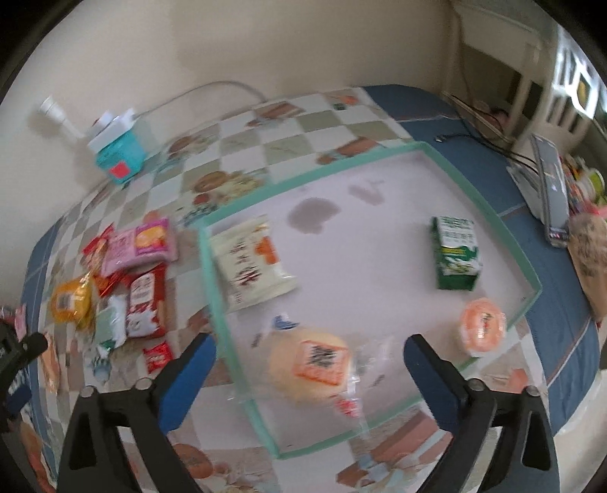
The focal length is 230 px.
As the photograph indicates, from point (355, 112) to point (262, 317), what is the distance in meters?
0.353

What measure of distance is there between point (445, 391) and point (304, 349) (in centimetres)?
9.1

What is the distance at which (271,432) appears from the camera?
15.3cm

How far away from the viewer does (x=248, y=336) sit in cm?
19.0

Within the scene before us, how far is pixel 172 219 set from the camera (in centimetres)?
26.4

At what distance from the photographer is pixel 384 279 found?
20.0cm

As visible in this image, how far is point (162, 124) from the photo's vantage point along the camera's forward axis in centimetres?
33.3

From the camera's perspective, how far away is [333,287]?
7.95 inches

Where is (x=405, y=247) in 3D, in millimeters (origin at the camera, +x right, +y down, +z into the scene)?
(95, -19, 211)

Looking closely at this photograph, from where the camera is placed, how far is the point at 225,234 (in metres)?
0.221

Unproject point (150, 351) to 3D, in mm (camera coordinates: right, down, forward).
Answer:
(-155, 83, 181)

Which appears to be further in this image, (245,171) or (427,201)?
(245,171)

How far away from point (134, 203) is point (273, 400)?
1.175 feet

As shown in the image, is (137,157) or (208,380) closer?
(208,380)

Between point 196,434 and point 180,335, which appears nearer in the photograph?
point 196,434

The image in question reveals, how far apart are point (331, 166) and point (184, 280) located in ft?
0.652

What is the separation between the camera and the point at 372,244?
8.50 inches

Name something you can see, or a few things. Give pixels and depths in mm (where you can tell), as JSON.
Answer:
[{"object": "round orange snack", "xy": [483, 330], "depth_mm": 134}, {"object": "bagged round bread", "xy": [307, 364], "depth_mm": 133}, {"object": "filled bag", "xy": [587, 258]}, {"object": "white packet", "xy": [250, 265], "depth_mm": 196}, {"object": "teal-edged tray", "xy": [213, 288], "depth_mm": 189}, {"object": "stand", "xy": [548, 189]}]
